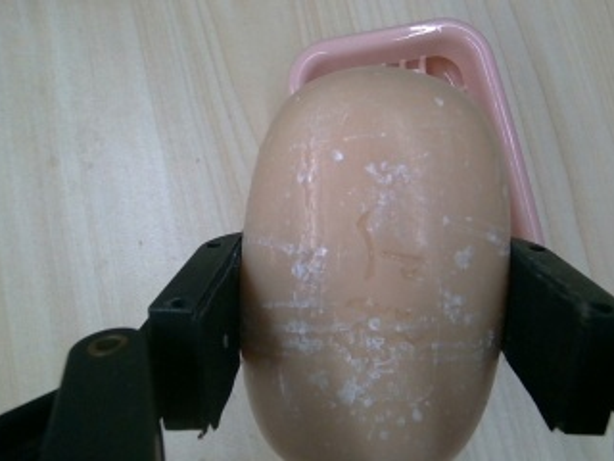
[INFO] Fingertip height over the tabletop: 7.7cm
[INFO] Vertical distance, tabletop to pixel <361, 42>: 3.5cm
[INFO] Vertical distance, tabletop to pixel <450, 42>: 3.4cm
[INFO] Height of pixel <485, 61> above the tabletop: 3.5cm
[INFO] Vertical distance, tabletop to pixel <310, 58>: 3.5cm
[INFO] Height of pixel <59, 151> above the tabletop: 0.0cm
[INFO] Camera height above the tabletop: 18.9cm
